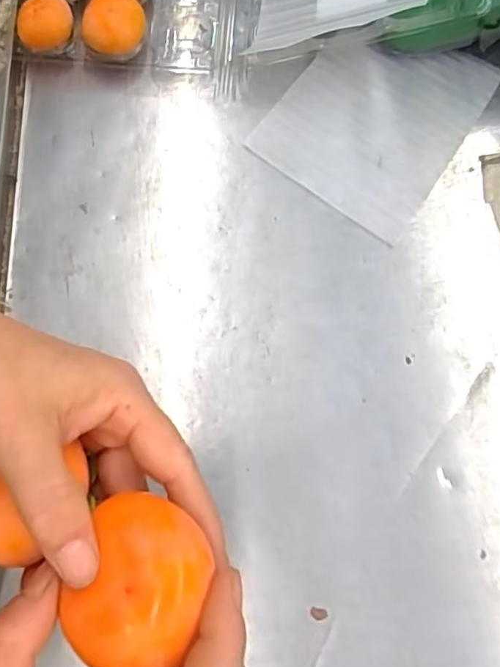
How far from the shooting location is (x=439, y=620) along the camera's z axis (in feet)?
1.425

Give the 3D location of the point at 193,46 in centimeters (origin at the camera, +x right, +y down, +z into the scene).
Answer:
(-5.2, -27.3, 49.8)

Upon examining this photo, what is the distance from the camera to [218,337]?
1.490 feet

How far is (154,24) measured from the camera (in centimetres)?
47.4

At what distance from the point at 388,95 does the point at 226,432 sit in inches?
12.72

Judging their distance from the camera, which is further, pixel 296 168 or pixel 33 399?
pixel 296 168

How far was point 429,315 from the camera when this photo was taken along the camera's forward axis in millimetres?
475

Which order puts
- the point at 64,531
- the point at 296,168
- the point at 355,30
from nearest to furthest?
the point at 64,531, the point at 355,30, the point at 296,168

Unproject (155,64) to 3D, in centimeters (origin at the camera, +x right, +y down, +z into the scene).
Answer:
(-8.7, -24.9, 48.6)

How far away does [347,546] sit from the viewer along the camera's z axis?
438mm

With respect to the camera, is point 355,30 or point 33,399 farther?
point 355,30

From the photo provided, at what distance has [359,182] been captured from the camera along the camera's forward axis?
0.485 m

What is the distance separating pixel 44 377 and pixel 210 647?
101 mm

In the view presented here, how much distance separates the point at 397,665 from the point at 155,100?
452 millimetres

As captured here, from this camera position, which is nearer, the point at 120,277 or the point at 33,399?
the point at 33,399

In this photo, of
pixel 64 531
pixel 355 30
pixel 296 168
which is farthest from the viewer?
pixel 296 168

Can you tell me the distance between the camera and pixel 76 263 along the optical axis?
451mm

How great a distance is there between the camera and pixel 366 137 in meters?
0.493

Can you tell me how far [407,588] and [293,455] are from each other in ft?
0.340

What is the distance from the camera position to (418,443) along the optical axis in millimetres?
454

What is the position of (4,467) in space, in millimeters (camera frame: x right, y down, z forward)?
(-83, 43, 197)

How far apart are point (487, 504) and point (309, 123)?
0.316 meters

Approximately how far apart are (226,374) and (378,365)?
0.376 feet
